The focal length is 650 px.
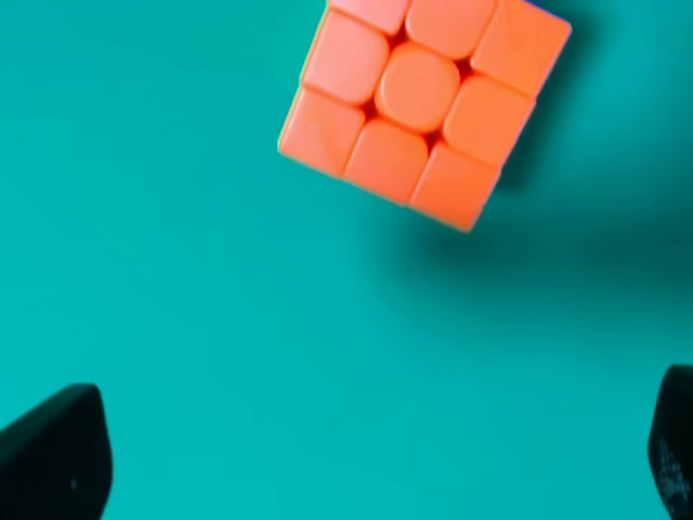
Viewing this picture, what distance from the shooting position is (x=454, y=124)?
17.2 cm

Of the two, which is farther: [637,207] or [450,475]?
[450,475]

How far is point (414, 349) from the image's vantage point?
25.8 centimetres

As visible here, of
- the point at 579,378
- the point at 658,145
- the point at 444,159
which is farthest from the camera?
the point at 579,378

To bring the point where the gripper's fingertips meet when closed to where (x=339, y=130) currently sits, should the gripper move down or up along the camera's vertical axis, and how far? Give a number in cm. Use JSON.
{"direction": "up", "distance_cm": 6.6}

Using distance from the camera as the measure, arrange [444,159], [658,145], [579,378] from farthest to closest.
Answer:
[579,378] → [658,145] → [444,159]

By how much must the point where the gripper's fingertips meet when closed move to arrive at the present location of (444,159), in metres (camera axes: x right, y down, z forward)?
(0.021, -0.058, 0.051)

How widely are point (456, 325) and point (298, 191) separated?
7.9 centimetres

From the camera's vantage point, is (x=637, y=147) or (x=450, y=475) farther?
(x=450, y=475)

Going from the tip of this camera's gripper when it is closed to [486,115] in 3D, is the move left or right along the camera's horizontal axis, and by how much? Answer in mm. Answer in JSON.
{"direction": "right", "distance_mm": 31}

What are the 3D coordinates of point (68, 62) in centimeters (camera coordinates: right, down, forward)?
(-10.0, -7.1, 23.4)

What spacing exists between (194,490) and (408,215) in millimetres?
155

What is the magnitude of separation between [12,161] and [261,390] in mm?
129

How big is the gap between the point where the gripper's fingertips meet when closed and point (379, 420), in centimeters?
15.0

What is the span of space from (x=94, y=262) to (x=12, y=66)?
76mm

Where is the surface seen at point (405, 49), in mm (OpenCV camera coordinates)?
(13, -54, 167)

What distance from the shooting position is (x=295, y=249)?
0.817 ft

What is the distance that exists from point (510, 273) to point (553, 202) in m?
0.03

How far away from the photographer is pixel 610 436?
0.357ft

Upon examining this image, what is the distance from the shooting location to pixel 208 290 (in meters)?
0.26

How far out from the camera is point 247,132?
0.24 metres

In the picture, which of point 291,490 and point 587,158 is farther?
point 291,490

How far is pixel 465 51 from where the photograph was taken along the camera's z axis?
166 mm

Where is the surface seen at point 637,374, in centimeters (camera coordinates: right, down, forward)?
(10.8, 4.2, 25.2)

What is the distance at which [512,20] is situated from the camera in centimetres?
16.2

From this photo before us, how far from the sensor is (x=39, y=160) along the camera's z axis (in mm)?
247

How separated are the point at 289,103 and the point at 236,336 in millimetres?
94
